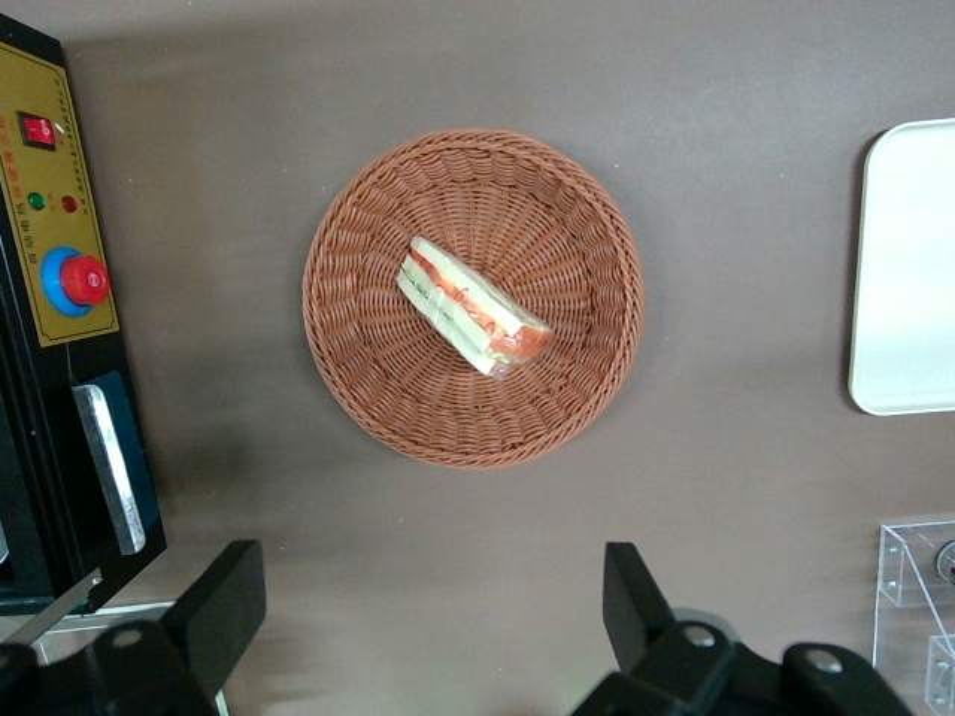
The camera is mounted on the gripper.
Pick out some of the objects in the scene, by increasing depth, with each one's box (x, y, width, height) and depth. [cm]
wrapped sandwich: [397, 237, 157, 140]; 44.0 cm
black machine: [0, 15, 166, 600]; 47.6 cm
brown wicker basket: [303, 130, 340, 338]; 51.5 cm
white tray: [849, 119, 106, 296]; 54.4 cm
clear acrylic box: [873, 522, 82, 194]; 62.4 cm

